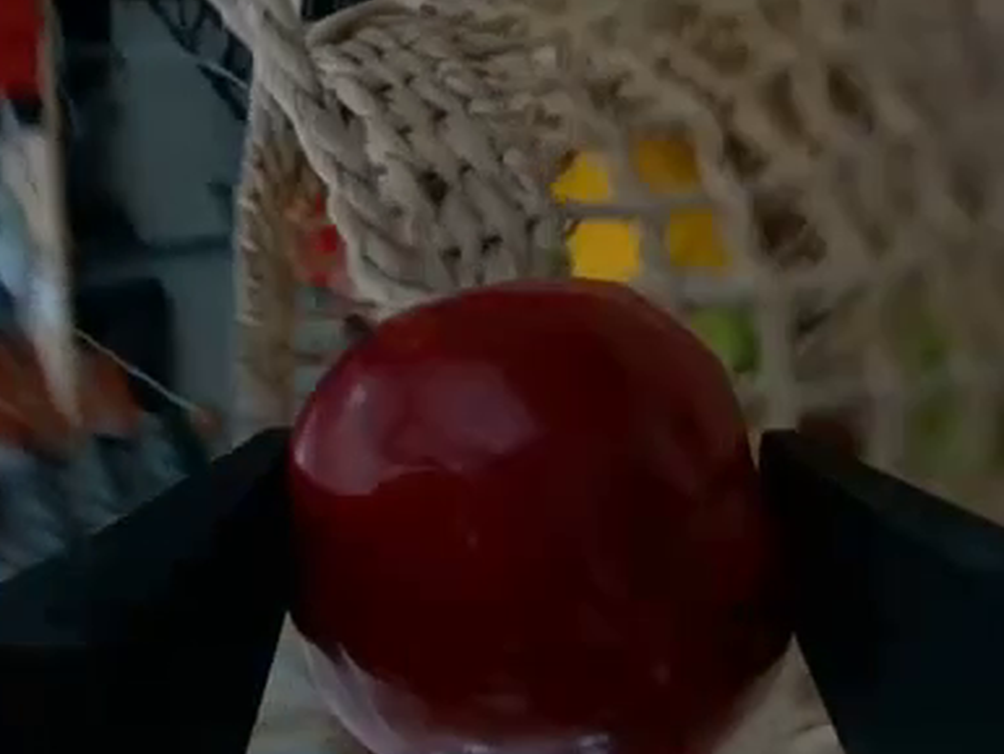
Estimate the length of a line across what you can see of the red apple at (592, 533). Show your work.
Real size ≈ 5.1 cm
Edges: (297, 539), (768, 530)
Apparent size = √((768 − 297)² + (539 − 530)²) = 471 px
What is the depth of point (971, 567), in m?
0.069
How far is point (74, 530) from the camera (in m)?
4.119
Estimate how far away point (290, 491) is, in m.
0.092
